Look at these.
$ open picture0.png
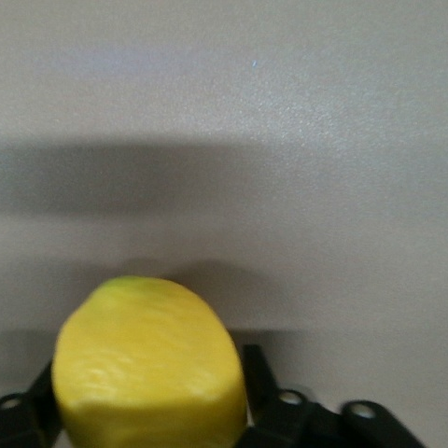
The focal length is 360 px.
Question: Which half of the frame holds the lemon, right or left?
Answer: Left.

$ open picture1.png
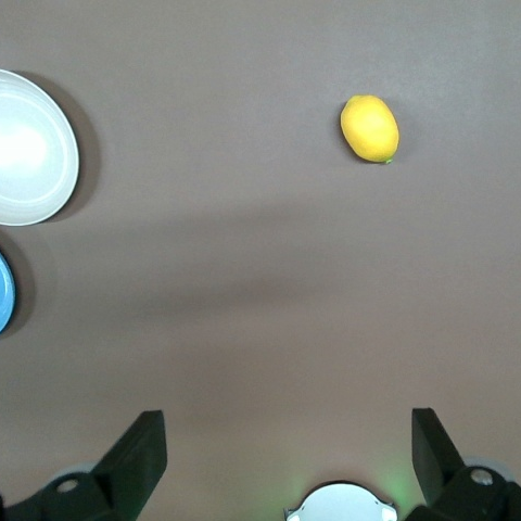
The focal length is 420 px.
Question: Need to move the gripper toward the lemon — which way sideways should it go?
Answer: Right.

